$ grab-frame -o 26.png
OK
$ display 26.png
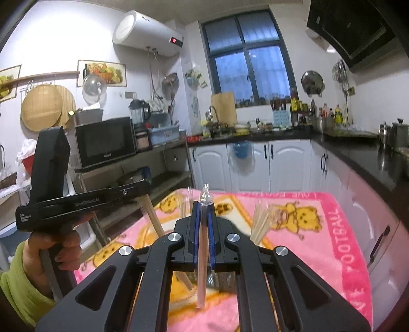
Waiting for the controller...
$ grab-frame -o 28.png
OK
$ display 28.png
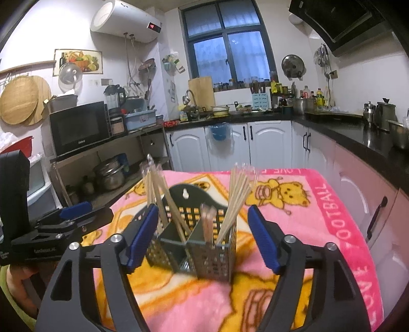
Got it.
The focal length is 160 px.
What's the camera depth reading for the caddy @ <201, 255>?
roughly 20.9cm
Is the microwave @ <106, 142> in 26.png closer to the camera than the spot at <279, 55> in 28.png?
yes
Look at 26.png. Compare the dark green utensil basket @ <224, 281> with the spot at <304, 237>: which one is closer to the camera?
the dark green utensil basket @ <224, 281>
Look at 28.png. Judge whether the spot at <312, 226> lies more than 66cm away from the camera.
no
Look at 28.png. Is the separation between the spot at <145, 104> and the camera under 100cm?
no
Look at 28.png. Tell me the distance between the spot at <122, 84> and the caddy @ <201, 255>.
roughly 184.2cm
